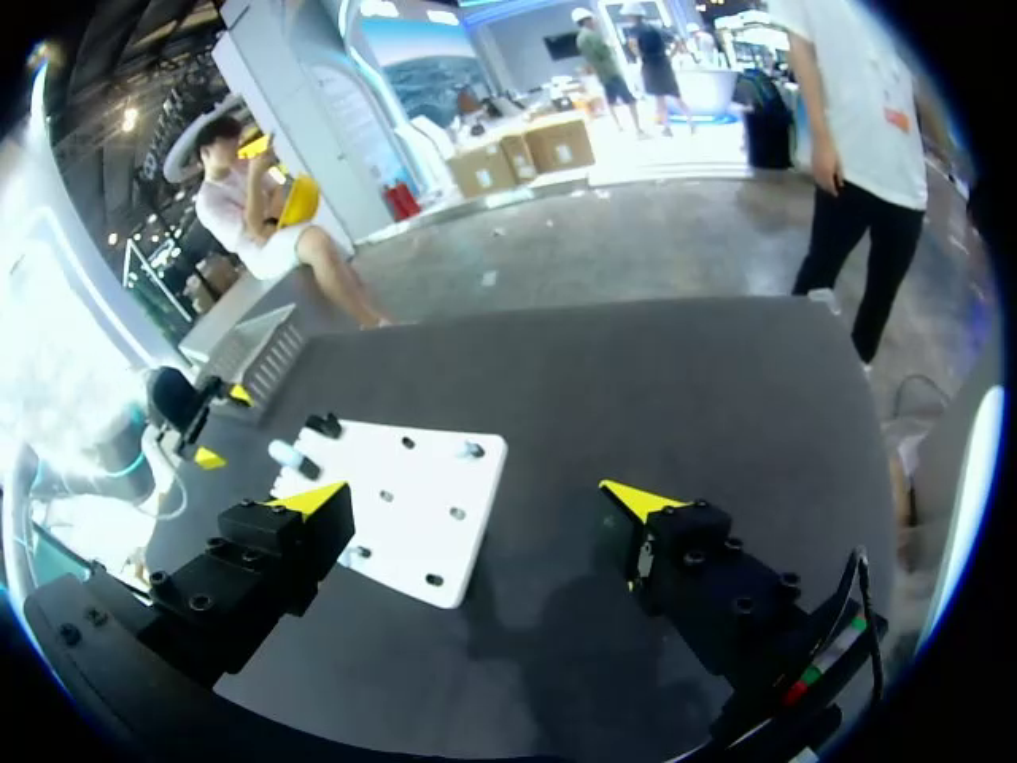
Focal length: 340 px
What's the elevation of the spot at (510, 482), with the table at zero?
0.0 cm
